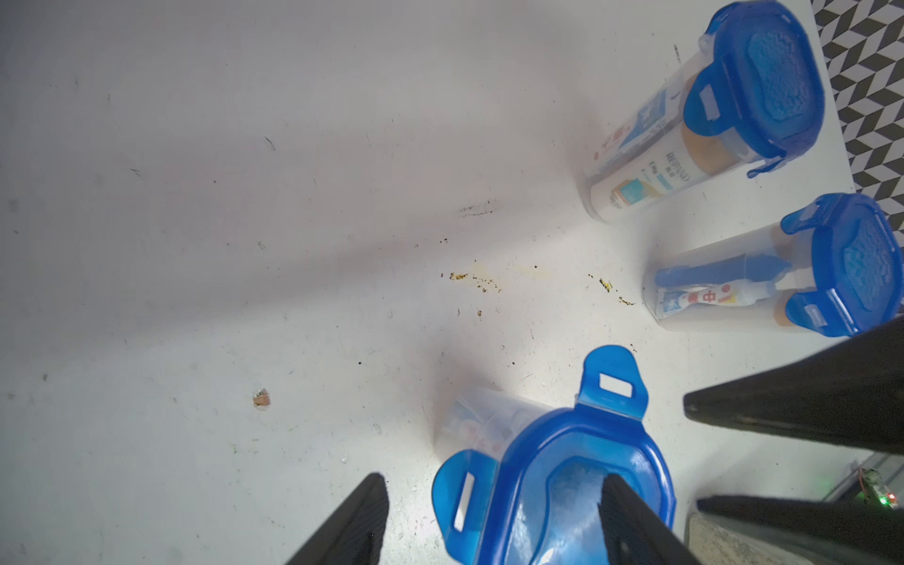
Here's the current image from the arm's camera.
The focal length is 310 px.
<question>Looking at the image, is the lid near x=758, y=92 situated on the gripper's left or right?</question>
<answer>right</answer>
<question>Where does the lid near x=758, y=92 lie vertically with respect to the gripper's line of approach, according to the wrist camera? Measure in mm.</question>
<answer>up 107</answer>
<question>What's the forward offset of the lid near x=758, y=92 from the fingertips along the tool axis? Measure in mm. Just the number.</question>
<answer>144</answer>
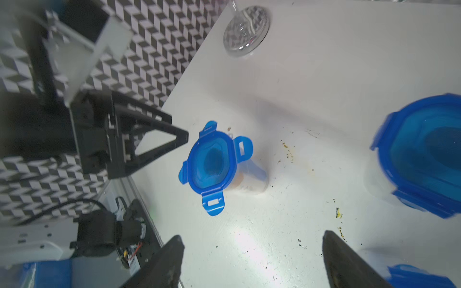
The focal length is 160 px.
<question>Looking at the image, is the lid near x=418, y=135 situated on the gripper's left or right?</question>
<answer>right</answer>
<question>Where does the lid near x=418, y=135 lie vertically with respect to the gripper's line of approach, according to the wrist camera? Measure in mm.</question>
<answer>up 36</answer>
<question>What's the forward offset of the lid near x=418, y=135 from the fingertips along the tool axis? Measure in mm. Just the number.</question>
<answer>73</answer>
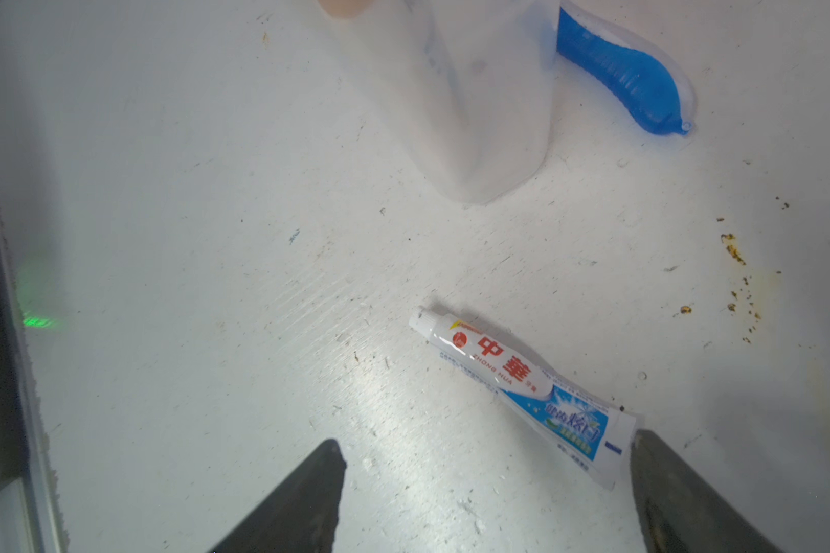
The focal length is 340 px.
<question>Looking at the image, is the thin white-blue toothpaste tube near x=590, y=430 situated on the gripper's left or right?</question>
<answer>right</answer>
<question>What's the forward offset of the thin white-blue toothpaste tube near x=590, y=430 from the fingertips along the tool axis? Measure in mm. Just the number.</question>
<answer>37</answer>
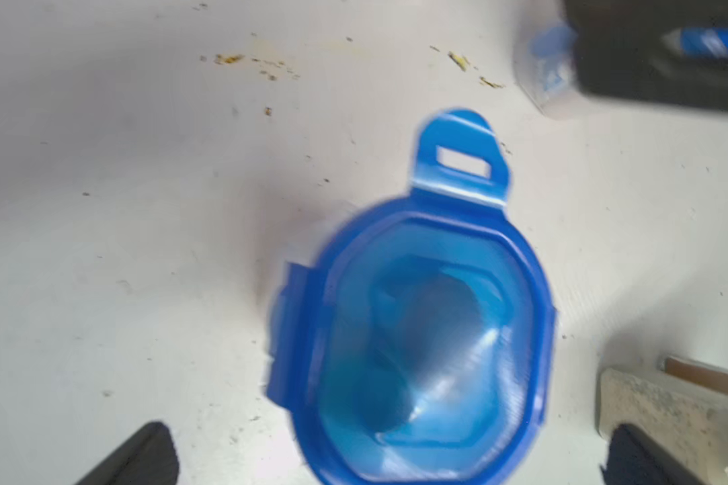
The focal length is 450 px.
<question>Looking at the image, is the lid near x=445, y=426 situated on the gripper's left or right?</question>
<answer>right</answer>
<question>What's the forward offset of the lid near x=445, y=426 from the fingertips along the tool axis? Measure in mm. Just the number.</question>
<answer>24</answer>
